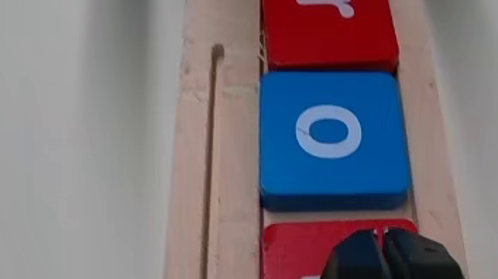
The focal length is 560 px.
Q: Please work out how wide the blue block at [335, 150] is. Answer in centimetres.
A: about 3.2 centimetres
